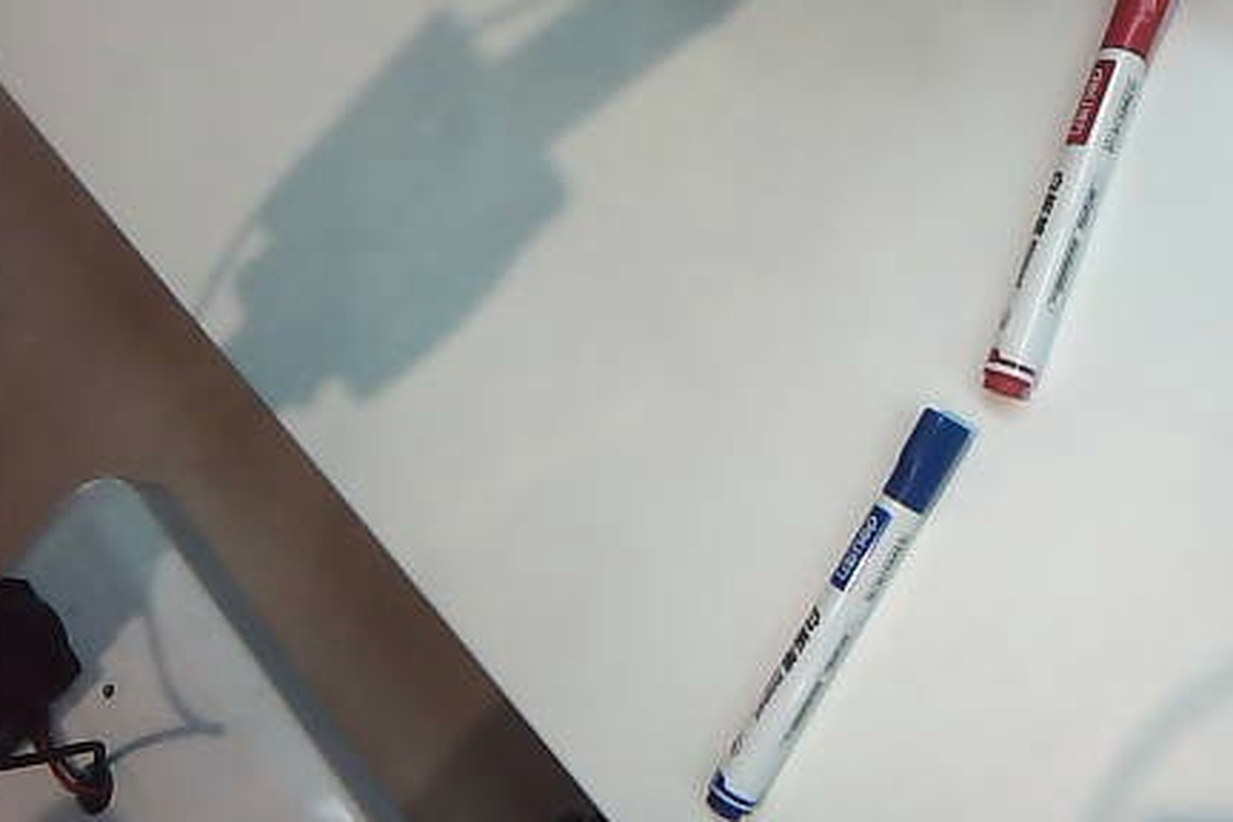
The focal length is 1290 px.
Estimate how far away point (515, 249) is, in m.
0.486
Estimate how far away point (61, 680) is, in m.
0.522
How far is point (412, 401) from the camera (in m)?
0.490
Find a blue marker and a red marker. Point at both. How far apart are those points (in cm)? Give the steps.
Blue marker: pixel (940, 438), depth: about 40.4 cm
Red marker: pixel (1111, 87), depth: about 40.5 cm
Difference across the image: about 12.2 cm
Depth difference = 40.5 - 40.4 = 0.1 cm
Total distance = sqrt(difference across the image^2 + depth difference^2) = sqrt(12.2^2 + 0.1^2) = 12.2 cm
